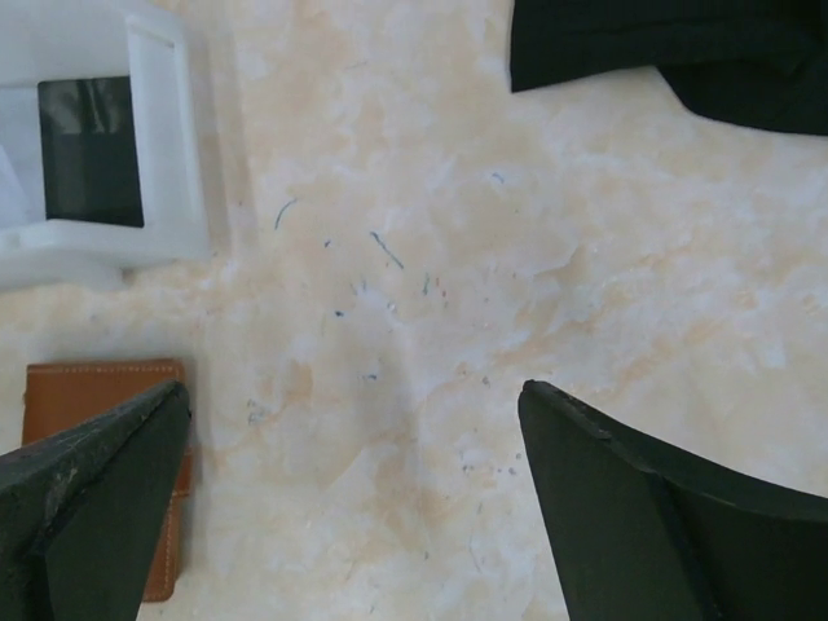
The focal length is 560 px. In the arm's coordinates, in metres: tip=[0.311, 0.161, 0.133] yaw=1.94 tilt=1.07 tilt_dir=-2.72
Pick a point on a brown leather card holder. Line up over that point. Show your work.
Brown leather card holder: at (75, 388)
Spot straight below the gripper: (382, 407)
Error right in the picture: about -0.142 m
Error up in the picture: about 0.008 m
Picture right, in the arm's axes = (cos(yaw), sin(yaw)) = (cos(1.94), sin(1.94)) = (-0.361, 0.933)
Picture up, in the arm's axes = (-sin(yaw), cos(yaw)) = (-0.933, -0.361)
Move = error right * picture right + error up * picture up = -0.142 * (-0.361, 0.933) + 0.008 * (-0.933, -0.361) = (0.044, -0.135) m
New position = tip + move = (0.311, 0.161) + (0.044, -0.135) = (0.355, 0.026) m
Distance to move = sqrt(0.044^2 + (-0.135)^2) = 0.142 m
Lined up before moving (within 0.02 m)? 0.142 >= 0.02, so no
